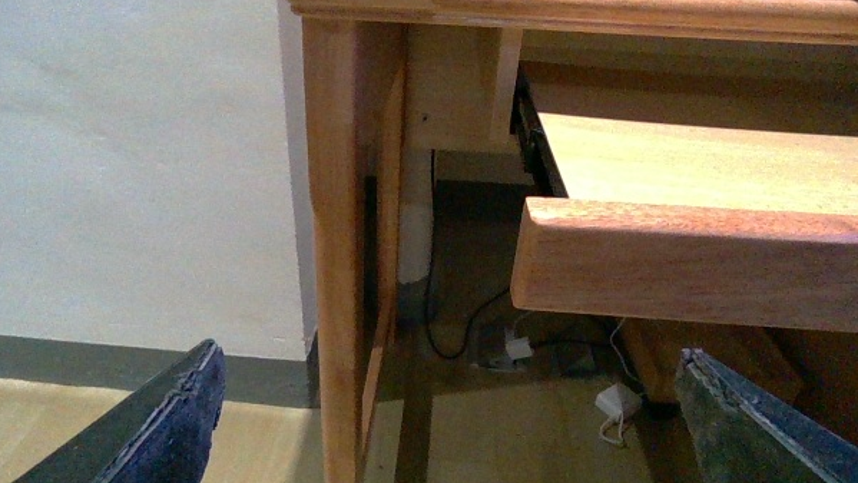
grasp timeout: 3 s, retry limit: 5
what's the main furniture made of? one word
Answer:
Wood
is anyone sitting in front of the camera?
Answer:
No, nobody's in view.
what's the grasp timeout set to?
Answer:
It's 3 s.
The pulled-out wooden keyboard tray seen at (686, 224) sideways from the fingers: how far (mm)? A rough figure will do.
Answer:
105 millimeters right
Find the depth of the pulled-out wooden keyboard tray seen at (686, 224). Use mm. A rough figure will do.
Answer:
224 millimeters
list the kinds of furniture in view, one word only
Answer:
Desk
